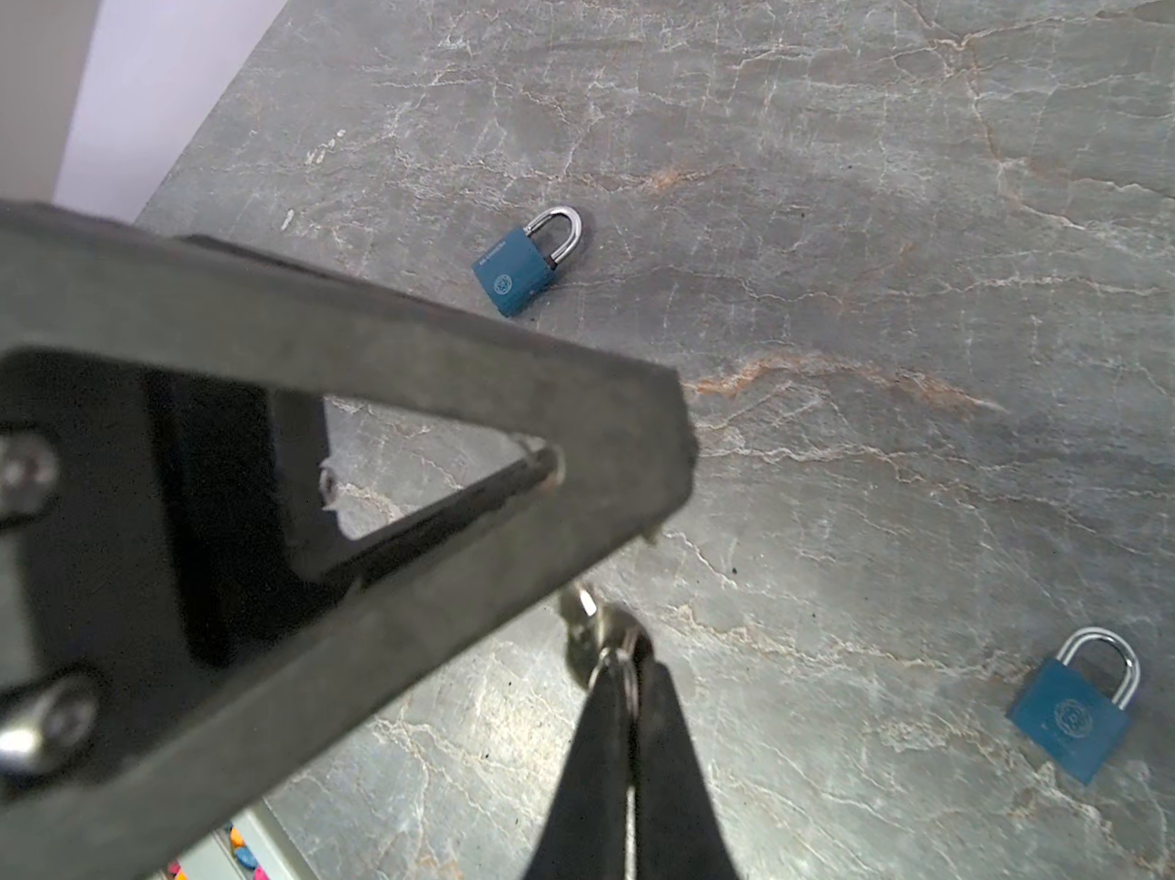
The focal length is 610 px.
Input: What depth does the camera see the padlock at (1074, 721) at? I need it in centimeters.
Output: 19.0
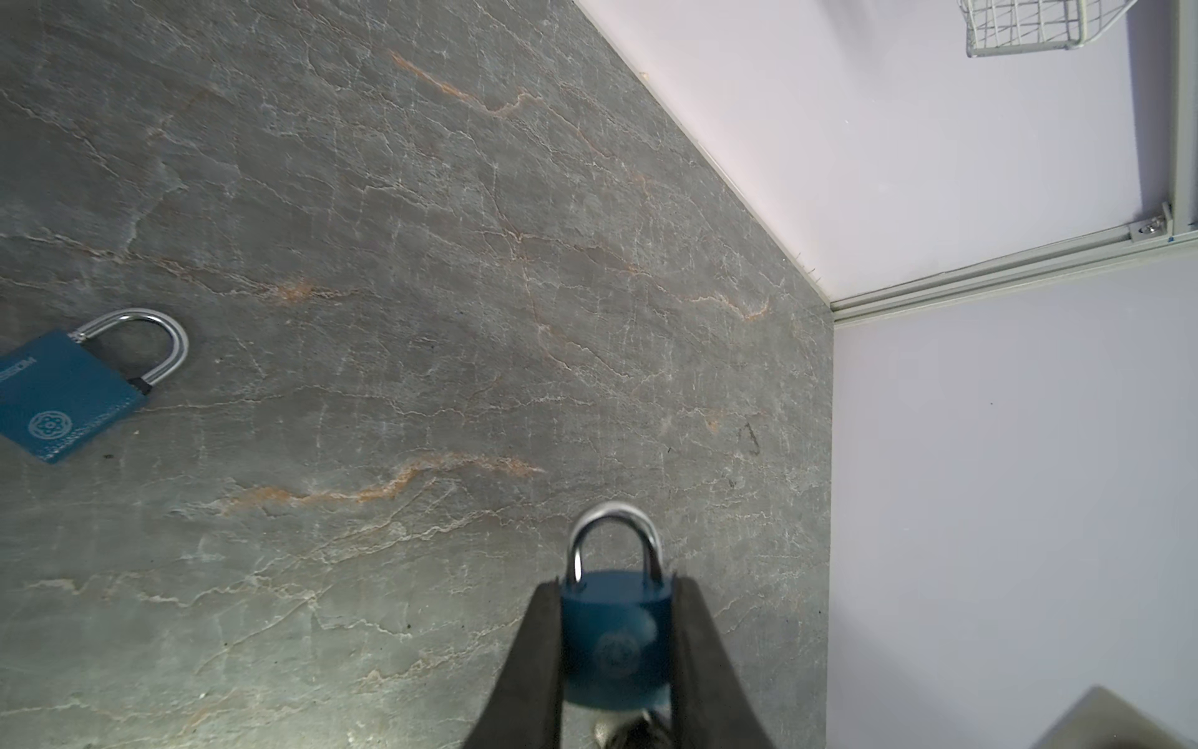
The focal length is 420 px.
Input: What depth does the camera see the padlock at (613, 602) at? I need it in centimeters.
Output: 8.3
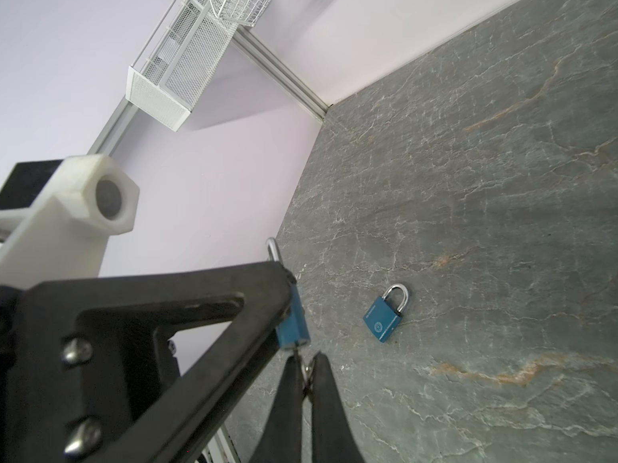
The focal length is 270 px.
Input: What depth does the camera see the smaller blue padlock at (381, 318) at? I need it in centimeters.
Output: 31.0
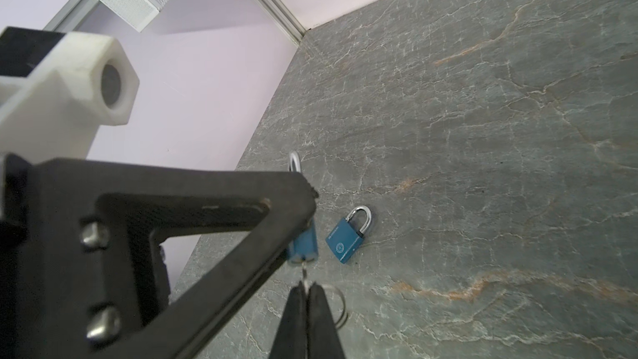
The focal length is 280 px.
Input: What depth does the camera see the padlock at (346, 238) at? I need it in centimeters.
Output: 31.9
